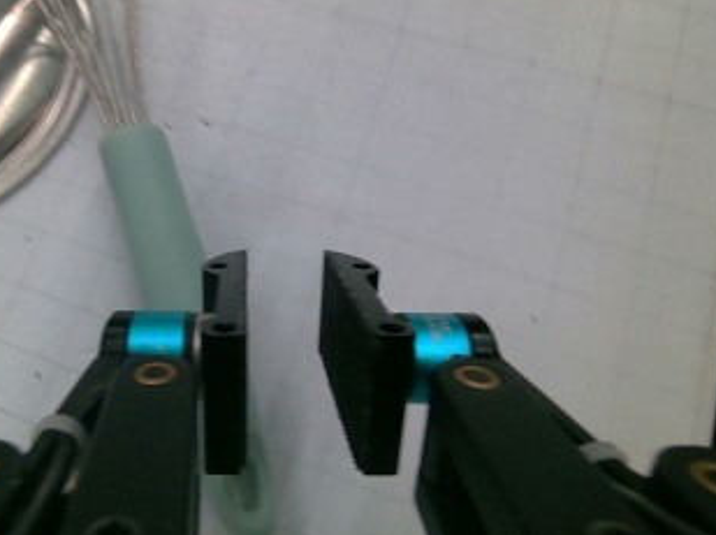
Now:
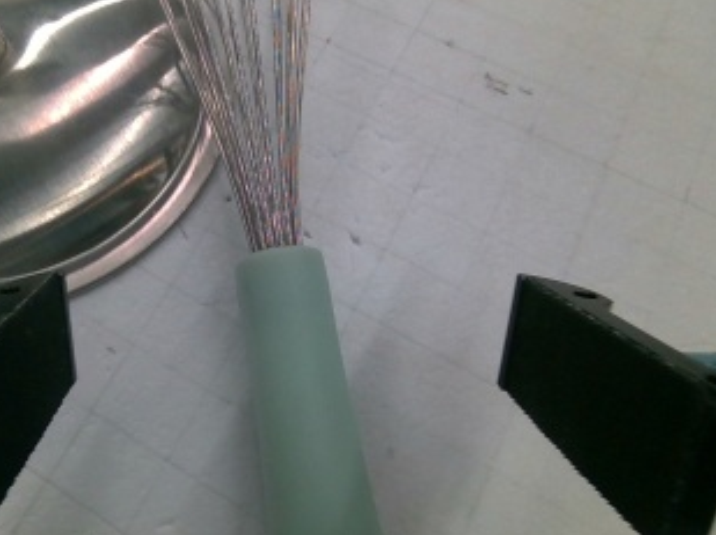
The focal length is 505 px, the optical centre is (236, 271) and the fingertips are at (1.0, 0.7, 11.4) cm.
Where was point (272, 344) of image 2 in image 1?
[129, 198]
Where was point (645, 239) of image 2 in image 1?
[433, 83]
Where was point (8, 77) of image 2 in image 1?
out of view
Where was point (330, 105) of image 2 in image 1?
[175, 21]
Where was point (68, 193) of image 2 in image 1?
out of view
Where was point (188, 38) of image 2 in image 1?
out of view
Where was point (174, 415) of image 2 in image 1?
[82, 276]
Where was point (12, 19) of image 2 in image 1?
out of view
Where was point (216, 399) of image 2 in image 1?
[112, 259]
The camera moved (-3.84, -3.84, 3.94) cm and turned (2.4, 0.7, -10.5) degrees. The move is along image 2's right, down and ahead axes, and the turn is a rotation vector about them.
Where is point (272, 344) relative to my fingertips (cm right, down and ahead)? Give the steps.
Match in image 1: (129, 198)
Lens distortion: small
With the camera's turn undone = (129, 198) rotated by (-2.4, -0.7, 10.5) degrees = (136, 200)
Parallax in y = 200 − 344 = -144 px
Pixels from centre = 200 − 271 = -71 px
Depth = (focal length × move down − pixels from centre × move ahead) ÷ parallax = (505 × (-3.84) − (-71) × 3.94) ÷ (-144) = (-1939.2 − (-279.74)) ÷ (-144) = -1659.46 ÷ (-144) = 11.5 cm
Right of the camera = (x − centre x) × depth ÷ focal length = (272 − 236) × 11.5 ÷ 505 = 0.8 cm
Down from the camera = (y − centre y) × depth ÷ focal length = (344 − 271) × 11.5 ÷ 505 = 1.7 cm
Offset = (right, down, depth) − fingertips = (0.8, 1.7, 11.5) − (1.0, 0.7, 11.4) = (-0.2, 1.0, 0.1) cm
If I closed now, would that point be between the fingertips? yes
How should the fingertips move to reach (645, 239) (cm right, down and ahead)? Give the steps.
Match in image 1: (433, 83)
Lens distortion: small
With the camera's turn undone = (433, 83) rotated by (-2.4, -0.7, 10.5) degrees = (452, 145)
Parallax in x = 452 − 645 = -193 px
Pixels from centre = 452 − 236 = 216 px
Depth = (focal length × move right − pixels from centre × move ahead) ÷ parallax = (505 × (-3.84) − 216 × 3.94) ÷ (-193) = (-1939.2 − 851.04) ÷ (-193) = -2790.24 ÷ (-193) = 14.5 cm
Right of the camera ≈ 11.9 cm
Down from the camera ≈ -0.9 cm
Offset = (right, down, depth) − fingertips = (11.9, -0.9, 14.5) − (1.0, 0.7, 11.4) = (10.9, -1.6, 3.1) cm
If I closed now, would that point be between the fingertips? no
